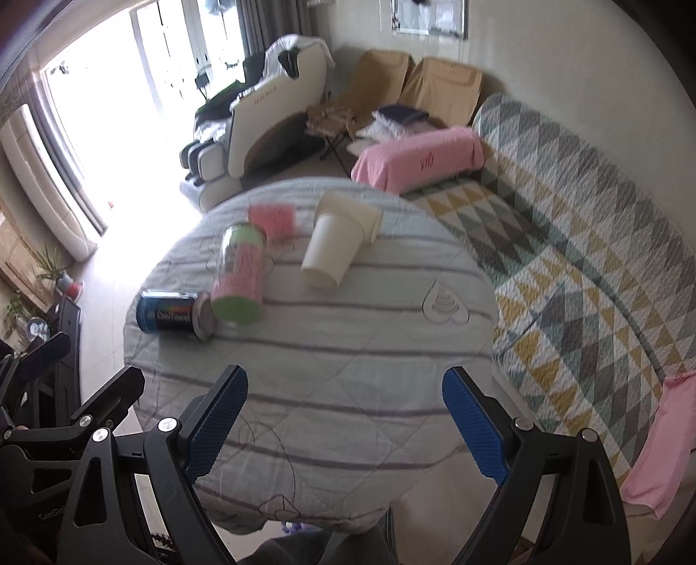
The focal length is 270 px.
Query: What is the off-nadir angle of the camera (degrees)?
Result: 36 degrees
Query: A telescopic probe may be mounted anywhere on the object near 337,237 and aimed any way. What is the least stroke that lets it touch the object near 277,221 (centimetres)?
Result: 5 cm
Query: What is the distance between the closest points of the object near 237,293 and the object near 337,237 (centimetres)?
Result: 5 cm
